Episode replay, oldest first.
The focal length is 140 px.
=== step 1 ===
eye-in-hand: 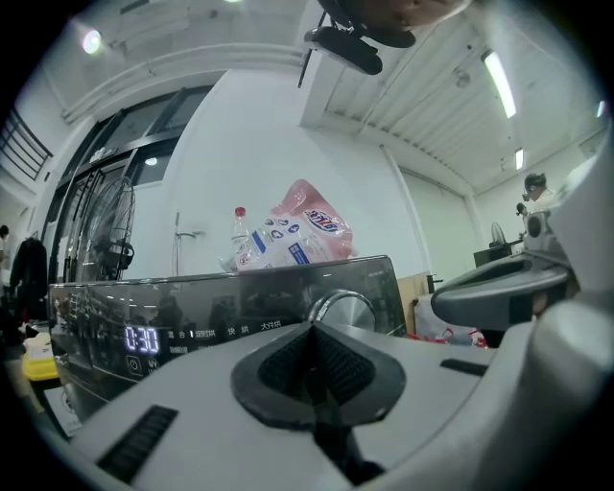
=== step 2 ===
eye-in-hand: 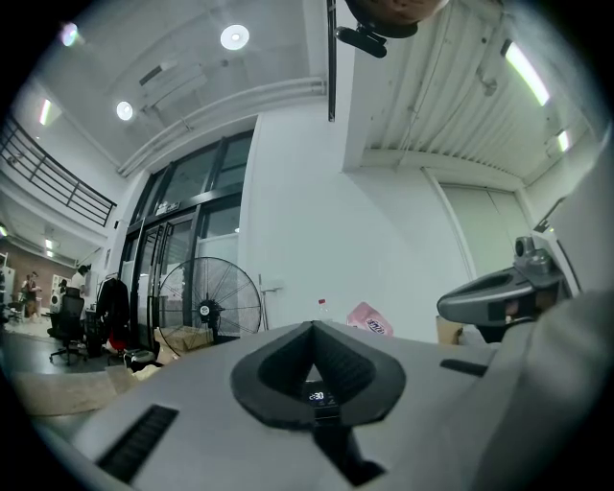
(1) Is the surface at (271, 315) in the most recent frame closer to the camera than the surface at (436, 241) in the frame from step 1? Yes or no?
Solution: Yes.
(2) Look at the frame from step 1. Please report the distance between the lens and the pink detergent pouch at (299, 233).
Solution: 9.7 in.
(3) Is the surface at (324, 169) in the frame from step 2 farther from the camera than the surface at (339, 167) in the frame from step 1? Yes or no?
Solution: Yes.
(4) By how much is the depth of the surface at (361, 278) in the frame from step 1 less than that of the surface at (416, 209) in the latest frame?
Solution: 44.0 in.
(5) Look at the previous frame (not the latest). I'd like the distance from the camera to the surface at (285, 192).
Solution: 38.7 in.
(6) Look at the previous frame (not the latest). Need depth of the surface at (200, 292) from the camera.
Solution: 3.7 in.
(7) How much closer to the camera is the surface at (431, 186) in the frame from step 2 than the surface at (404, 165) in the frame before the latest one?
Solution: 18.4 in.
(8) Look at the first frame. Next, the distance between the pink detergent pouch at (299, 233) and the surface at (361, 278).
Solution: 5.3 in.
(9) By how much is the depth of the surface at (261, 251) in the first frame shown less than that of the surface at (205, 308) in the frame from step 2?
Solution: 24.6 in.
